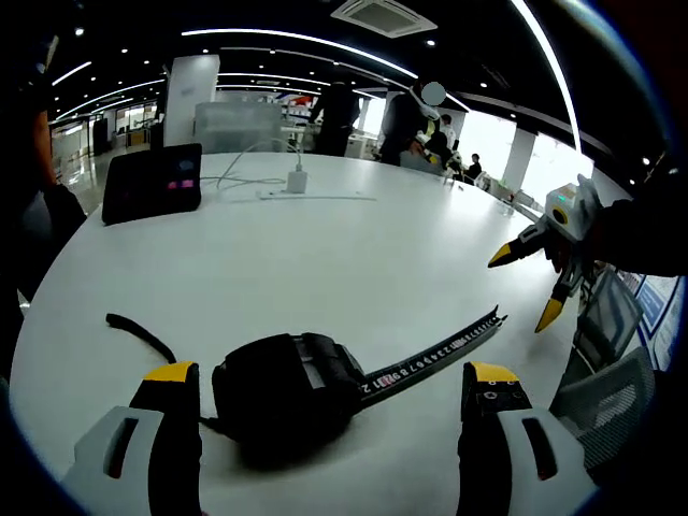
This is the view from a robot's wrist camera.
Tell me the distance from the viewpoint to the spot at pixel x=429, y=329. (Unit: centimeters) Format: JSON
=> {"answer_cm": 24.5}
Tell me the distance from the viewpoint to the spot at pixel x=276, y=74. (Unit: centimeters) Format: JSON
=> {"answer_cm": 435.6}
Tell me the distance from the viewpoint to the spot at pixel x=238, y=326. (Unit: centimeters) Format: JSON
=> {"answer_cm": 19.7}
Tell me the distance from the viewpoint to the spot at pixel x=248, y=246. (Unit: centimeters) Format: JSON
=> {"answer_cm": 30.7}
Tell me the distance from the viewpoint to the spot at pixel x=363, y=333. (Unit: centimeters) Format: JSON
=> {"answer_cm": 22.8}
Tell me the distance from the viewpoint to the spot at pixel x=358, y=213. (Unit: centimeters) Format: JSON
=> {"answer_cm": 48.5}
